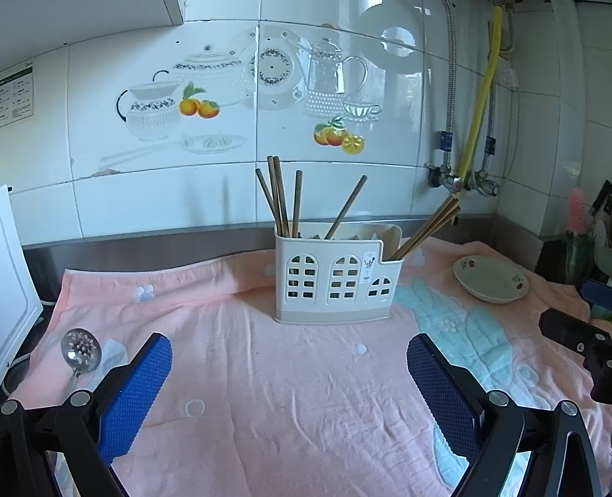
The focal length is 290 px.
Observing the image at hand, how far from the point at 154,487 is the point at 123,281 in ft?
1.172

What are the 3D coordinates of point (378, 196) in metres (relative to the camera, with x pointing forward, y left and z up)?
(0.571, -0.145, 0.105)

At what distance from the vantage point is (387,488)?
20.6 centimetres

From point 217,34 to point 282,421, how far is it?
54.9 centimetres

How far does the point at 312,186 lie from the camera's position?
52.3cm

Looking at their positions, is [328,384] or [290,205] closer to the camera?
[328,384]

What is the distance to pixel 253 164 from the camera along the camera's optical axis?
473 millimetres

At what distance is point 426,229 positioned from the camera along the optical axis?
0.393m

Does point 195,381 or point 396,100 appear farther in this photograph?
point 396,100

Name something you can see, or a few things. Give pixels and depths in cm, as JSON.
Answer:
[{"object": "small white dish", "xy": [491, 282], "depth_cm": 55.9}, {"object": "pink towel", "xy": [268, 398], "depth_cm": 31.0}, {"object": "metal slotted spoon", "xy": [81, 351], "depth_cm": 29.3}, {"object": "white utensil holder", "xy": [334, 279], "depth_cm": 41.8}]

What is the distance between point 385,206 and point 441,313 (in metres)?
0.242

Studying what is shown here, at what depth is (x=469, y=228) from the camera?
655 mm

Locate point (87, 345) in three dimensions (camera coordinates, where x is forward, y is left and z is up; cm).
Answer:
(30.0, 29.4, -13.2)

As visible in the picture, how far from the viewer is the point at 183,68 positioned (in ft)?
1.207

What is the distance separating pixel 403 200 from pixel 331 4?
1.381 ft

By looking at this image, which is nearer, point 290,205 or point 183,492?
point 183,492

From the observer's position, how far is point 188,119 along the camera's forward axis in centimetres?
40.6

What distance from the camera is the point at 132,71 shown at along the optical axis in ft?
1.114
